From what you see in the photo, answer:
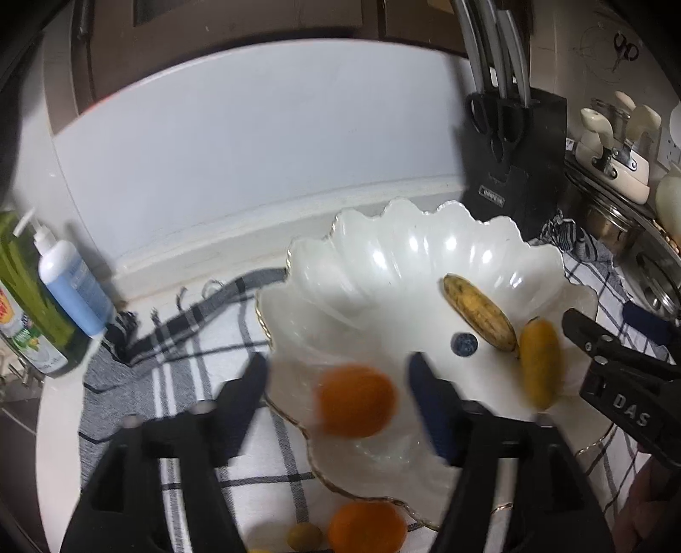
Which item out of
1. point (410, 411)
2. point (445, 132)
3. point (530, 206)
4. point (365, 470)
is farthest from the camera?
point (445, 132)

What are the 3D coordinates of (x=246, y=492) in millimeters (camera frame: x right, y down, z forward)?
(-64, 144, 135)

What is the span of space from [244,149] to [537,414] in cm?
36.4

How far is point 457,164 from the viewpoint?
33.1 cm

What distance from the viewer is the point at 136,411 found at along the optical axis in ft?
0.562

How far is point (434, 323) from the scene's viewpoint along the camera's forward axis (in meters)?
0.229

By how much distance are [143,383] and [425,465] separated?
25.6 cm

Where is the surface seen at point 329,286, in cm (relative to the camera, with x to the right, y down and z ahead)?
(-0.7, -0.2, 23.1)

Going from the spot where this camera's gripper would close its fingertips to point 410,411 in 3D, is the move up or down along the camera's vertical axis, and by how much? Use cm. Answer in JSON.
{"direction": "down", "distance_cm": 5.5}

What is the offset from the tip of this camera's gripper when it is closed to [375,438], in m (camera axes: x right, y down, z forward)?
(0.025, 0.064, 0.021)

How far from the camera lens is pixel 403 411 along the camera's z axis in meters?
0.172

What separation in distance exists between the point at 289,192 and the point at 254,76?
143mm

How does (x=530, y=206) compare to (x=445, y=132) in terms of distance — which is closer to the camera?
(x=530, y=206)

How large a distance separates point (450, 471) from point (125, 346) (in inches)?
12.58

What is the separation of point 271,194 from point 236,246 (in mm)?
73

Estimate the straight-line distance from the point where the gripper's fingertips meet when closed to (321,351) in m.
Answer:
0.070

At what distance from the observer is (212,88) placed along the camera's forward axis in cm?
17.6

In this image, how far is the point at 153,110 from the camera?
16.3 cm

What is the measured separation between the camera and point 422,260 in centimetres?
26.0

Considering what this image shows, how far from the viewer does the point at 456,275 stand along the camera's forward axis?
234 mm

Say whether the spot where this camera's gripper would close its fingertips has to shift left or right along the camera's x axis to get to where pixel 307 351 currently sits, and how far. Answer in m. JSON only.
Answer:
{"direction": "left", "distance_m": 0.022}

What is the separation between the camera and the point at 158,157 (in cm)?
19.9

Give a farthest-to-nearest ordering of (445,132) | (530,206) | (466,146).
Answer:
(466,146)
(445,132)
(530,206)

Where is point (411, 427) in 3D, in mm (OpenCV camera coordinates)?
(53, 98, 162)

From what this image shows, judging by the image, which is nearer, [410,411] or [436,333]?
[410,411]

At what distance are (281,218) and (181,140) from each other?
0.490ft

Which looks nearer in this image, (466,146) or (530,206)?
(530,206)
